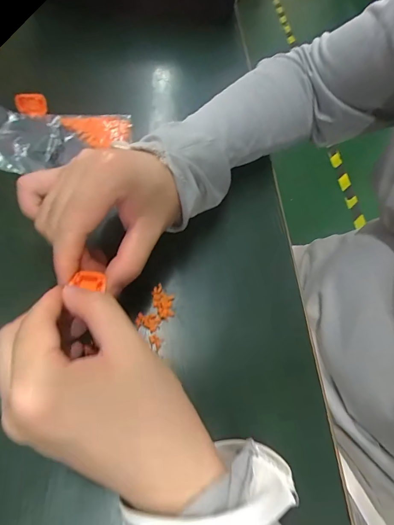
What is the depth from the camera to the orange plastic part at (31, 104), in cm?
36.3
